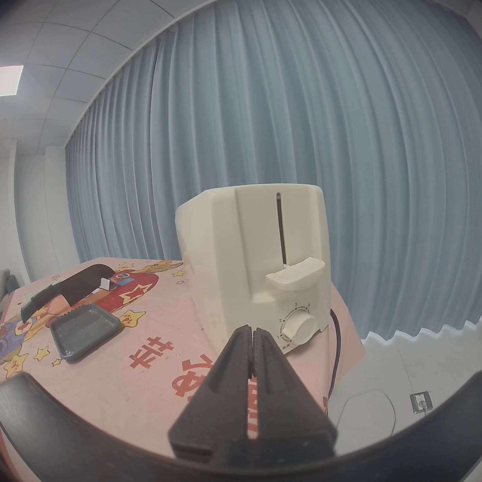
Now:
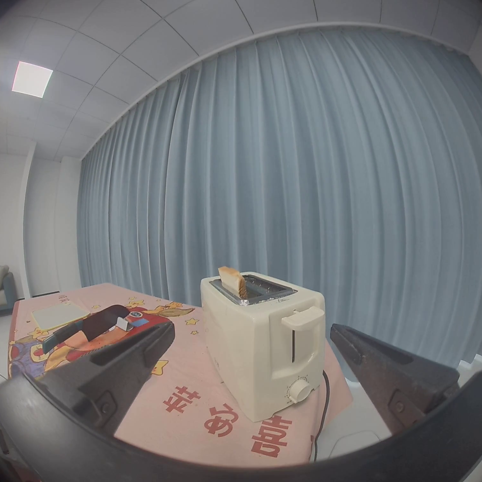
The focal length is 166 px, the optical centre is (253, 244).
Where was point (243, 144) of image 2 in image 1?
[227, 95]
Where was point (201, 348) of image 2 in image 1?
[184, 294]
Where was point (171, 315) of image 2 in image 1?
[158, 271]
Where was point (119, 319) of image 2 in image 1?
[102, 280]
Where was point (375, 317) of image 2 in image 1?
[380, 269]
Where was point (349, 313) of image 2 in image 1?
[353, 262]
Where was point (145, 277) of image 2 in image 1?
[141, 249]
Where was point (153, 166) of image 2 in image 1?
[135, 134]
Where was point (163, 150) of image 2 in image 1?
[144, 115]
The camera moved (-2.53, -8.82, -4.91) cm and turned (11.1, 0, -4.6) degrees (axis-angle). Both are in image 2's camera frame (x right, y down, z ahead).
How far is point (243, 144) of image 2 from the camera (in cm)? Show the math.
In image 1: (227, 95)
Lens distortion: too large to triangulate
Estimated depth ≈ 104.6 cm
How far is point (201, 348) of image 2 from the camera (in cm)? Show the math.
In image 1: (184, 294)
Lens distortion: too large to triangulate
Estimated depth ≈ 31.6 cm
